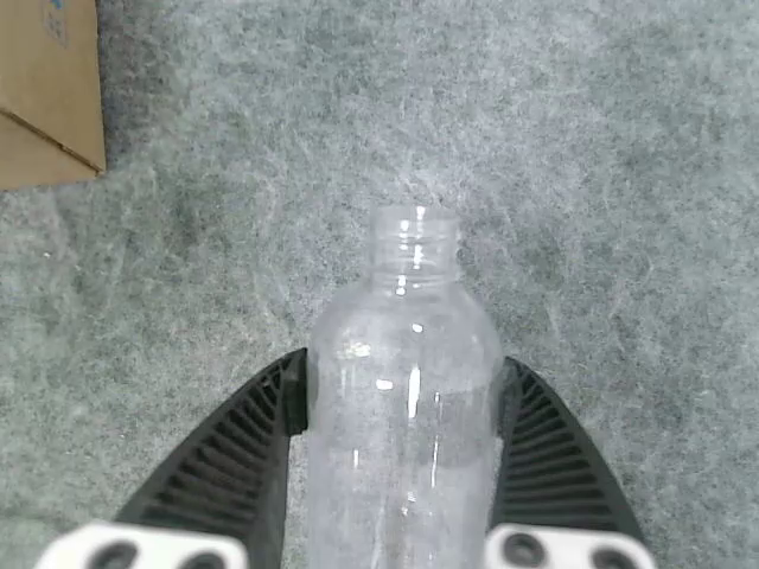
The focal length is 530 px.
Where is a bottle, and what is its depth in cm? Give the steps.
Location: (407, 356)
Endpoints: (308, 386), (495, 389)
Size in the image = √((495 − 308)² + (389 − 386)²) = 187 px
Real size ≈ 4.7 cm
Depth = focal length × real size / size in the image = 530 × 4.7 / 187 = 13.3 cm
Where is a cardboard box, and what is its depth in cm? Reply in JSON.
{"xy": [51, 115], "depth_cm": 15.1}
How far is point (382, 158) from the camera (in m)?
0.183
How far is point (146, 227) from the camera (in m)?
0.181
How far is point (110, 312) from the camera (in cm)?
17.8
